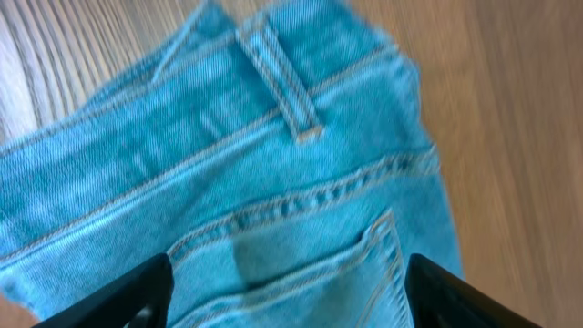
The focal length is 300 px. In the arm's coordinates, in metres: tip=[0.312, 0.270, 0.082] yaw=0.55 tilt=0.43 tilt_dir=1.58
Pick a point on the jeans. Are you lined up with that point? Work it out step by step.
Jeans: at (243, 160)
Spot straight below the gripper: (255, 203)
Gap right in the image ~ -0.008 m
Gap up in the image ~ 0.027 m
Image right, in the arm's axes = (cos(yaw), sin(yaw)) = (cos(0.55), sin(0.55)) = (0.853, 0.523)
Image up, in the arm's axes = (-sin(yaw), cos(yaw)) = (-0.523, 0.853)
Move = gap right * image right + gap up * image up = -0.008 * (0.853, 0.523) + 0.027 * (-0.523, 0.853) = (-0.021, 0.019) m
Target = tip + move = (0.312, 0.270) + (-0.021, 0.019) = (0.291, 0.289) m
Distance to move = sqrt((-0.021)**2 + 0.019**2) = 0.028 m
Lined up (within 0.02 m)? 0.028 >= 0.02, so no
